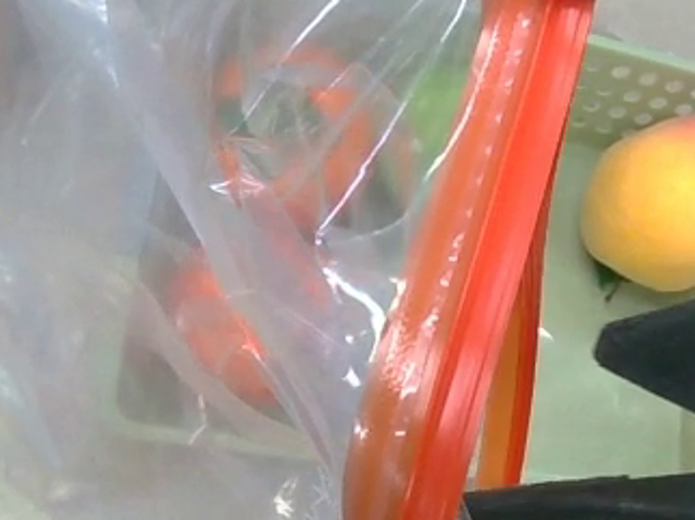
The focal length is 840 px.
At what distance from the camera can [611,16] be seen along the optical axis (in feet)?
1.647

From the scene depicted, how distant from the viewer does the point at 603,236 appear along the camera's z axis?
401mm

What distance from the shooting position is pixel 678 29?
509 millimetres

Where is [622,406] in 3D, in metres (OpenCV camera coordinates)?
(0.142, 0.076, 0.417)

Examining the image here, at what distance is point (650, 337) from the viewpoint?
0.219 meters

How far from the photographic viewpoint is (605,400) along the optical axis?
1.366ft

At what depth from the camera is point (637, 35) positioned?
50.1cm

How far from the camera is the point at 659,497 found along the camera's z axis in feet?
0.419

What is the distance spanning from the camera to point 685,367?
217mm

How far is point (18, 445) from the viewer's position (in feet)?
1.202
